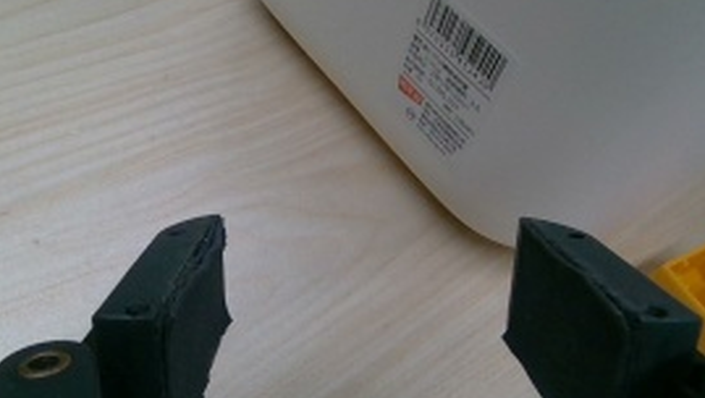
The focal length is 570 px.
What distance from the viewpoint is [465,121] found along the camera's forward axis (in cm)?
14.1

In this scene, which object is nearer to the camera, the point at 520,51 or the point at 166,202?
the point at 520,51

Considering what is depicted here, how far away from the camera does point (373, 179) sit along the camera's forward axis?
18.2 centimetres

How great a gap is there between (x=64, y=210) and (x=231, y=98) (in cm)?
6.5

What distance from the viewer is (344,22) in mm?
165

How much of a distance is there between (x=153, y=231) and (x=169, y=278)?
0.087m

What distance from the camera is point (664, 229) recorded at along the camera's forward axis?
0.633 feet

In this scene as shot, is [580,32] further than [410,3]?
No

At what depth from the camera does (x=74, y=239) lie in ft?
0.490

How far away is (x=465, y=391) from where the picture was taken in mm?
146

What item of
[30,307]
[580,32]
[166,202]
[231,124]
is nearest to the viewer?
[580,32]

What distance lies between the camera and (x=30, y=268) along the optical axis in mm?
142

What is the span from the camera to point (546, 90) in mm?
122

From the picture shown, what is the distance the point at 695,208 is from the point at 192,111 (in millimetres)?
174

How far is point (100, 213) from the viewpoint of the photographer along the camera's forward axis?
0.156 metres

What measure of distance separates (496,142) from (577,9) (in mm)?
37

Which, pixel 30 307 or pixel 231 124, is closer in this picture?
pixel 30 307

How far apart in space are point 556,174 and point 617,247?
6.5 centimetres

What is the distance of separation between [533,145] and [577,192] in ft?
0.059

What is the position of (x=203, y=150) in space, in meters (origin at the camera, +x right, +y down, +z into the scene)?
(-0.046, -0.015, 0.176)

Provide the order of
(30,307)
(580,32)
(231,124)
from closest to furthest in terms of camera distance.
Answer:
(580,32)
(30,307)
(231,124)

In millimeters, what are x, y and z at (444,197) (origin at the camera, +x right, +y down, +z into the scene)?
(26, 0, 164)

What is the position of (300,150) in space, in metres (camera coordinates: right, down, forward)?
(-0.017, -0.015, 0.183)
